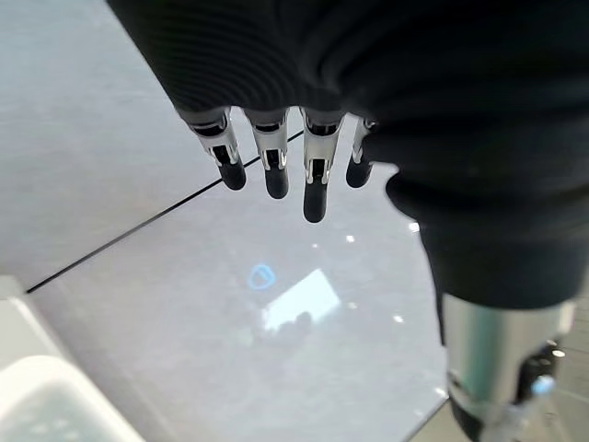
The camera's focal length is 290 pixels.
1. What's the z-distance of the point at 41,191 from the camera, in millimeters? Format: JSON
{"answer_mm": 390}
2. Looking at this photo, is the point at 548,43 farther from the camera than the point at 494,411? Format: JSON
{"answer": false}
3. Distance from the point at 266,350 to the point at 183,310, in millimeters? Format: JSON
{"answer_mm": 147}
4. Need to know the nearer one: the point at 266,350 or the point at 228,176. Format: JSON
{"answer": "point at 228,176"}
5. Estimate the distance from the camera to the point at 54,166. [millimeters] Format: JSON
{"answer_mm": 396}
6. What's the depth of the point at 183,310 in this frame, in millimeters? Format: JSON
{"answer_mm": 437}
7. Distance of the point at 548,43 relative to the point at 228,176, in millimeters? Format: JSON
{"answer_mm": 140}
